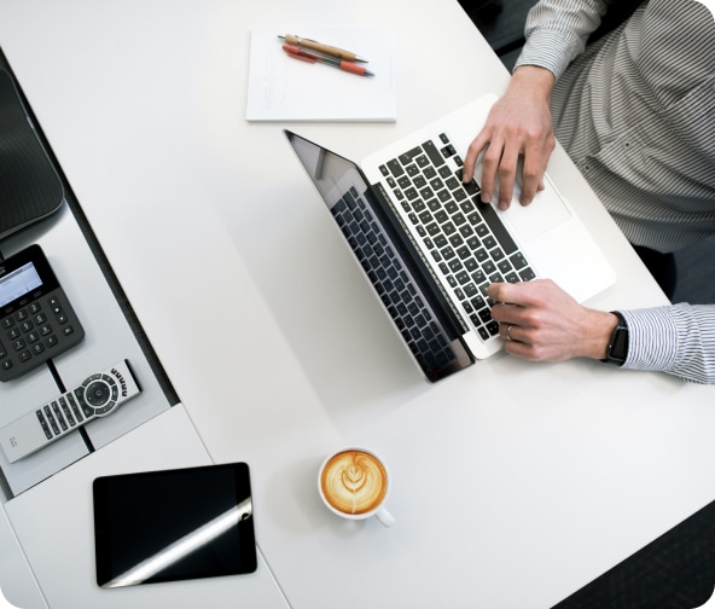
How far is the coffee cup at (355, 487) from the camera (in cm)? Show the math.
Opposite edges: (355, 449), (355, 520)
Actual span parallel to the image plane ≈ 8.9 cm
Span in the image = 520 − 449 = 71 px
Focal length ≈ 550 px
Depth = focal length × actual span / span in the image = 550 × 8.9 / 71 = 68.9 cm
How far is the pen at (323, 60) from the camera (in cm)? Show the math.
Opposite edges: (282, 49), (373, 74)
Actual span parallel to the image plane ≈ 14.5 cm
Span in the image = √((373 − 282)² + (74 − 49)²) = 94 px
Depth = focal length × actual span / span in the image = 550 × 14.5 / 94 = 84.8 cm
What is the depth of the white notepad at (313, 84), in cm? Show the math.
Opposite edges: (247, 77), (396, 76)
Actual span parallel to the image plane ≈ 22.7 cm
Span in the image = √((396 − 247)² + (77 − 76)²) = 149 px
Depth = focal length × actual span / span in the image = 550 × 22.7 / 149 = 83.8 cm
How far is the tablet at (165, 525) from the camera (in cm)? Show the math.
Opposite edges: (94, 533), (252, 517)
Actual span parallel to the image plane ≈ 21.0 cm
Span in the image = √((252 − 94)² + (533 − 517)²) = 159 px
Depth = focal length × actual span / span in the image = 550 × 21.0 / 159 = 72.6 cm
